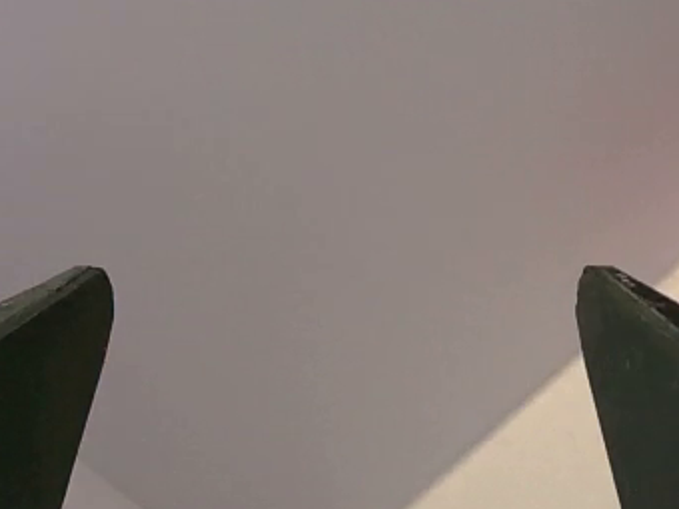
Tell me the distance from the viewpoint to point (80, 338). 13.8 cm
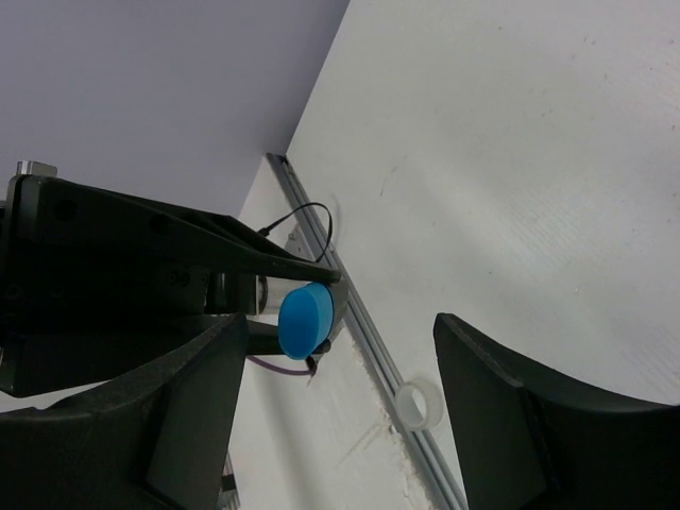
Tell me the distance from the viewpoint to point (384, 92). 51.3 cm
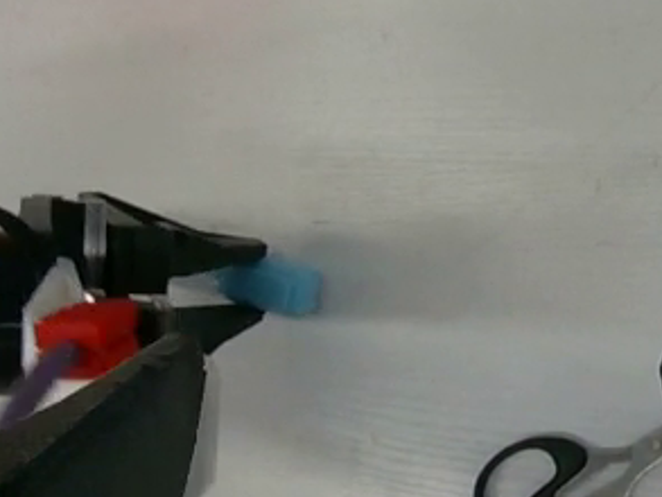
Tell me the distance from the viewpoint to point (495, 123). 36.2 cm
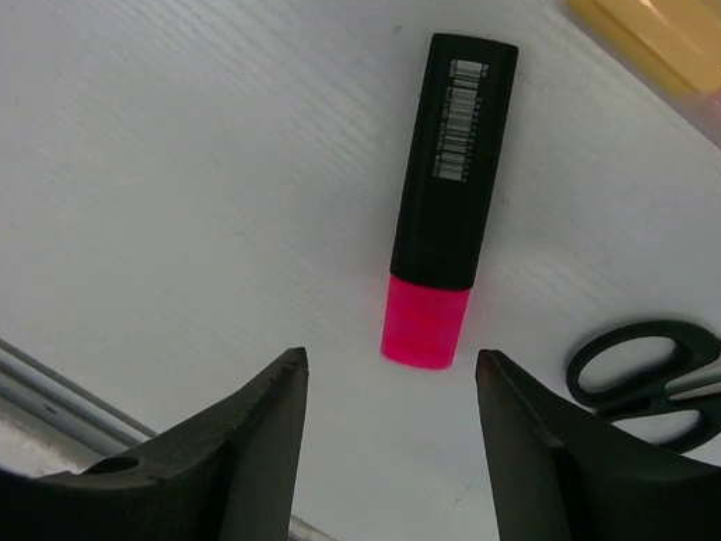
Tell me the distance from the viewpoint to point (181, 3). 16.5 cm
